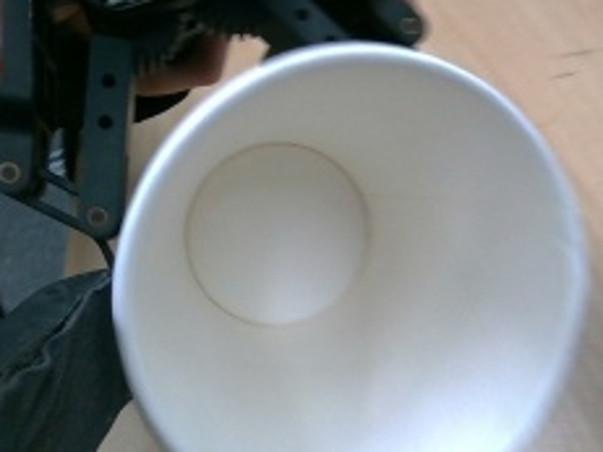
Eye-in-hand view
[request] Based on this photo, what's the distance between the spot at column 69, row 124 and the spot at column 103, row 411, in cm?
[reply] About 9.5 cm apart.
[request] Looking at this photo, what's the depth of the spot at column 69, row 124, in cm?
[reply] It's 15.0 cm away.
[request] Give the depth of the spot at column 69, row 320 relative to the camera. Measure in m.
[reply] 0.069 m, roughly.
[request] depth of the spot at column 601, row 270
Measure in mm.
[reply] Depth: 245 mm.
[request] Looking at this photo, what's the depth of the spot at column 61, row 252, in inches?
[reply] Maybe 43.7 in.
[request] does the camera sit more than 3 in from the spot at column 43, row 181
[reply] Yes
